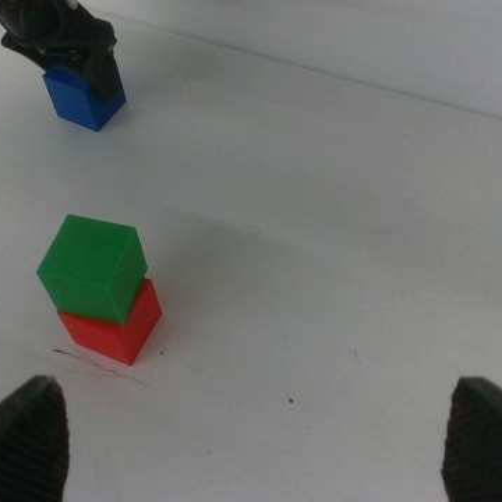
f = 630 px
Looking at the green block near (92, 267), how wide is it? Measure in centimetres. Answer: 6.7
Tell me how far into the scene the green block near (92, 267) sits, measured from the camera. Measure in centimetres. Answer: 40.6
